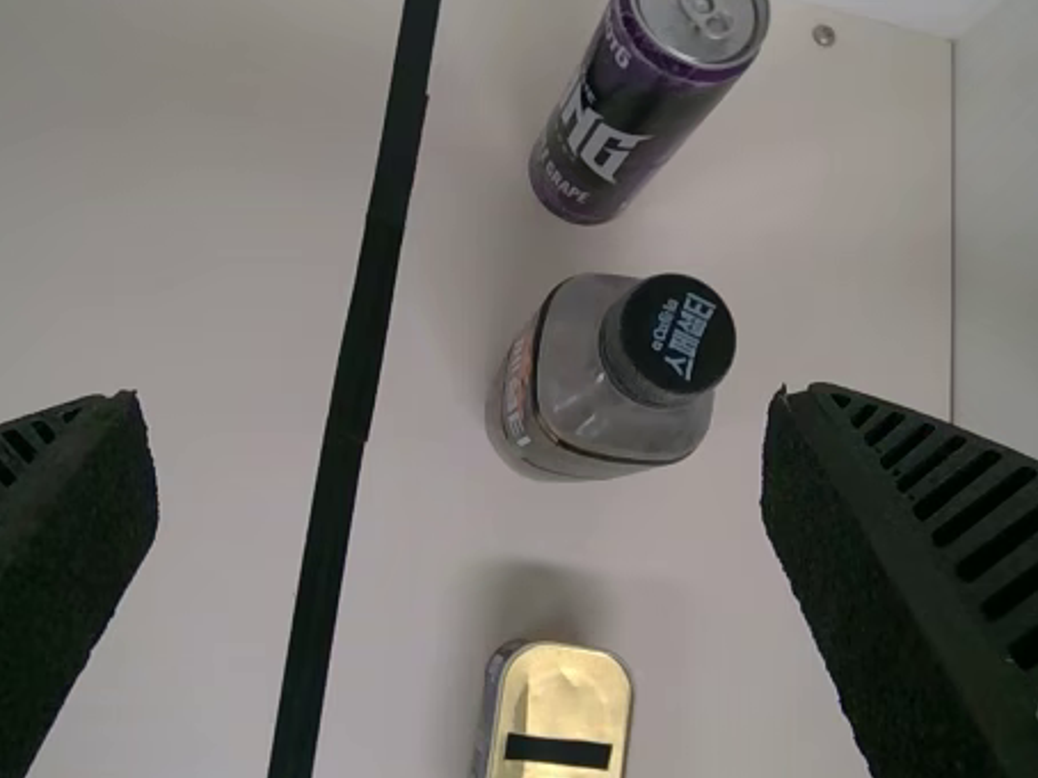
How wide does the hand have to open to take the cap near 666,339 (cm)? 4.1 centimeters
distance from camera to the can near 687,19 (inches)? 12.5 inches
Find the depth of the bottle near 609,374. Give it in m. 0.279 meters
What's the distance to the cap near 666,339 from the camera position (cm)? 27.2 centimeters
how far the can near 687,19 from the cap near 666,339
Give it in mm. 124 millimeters
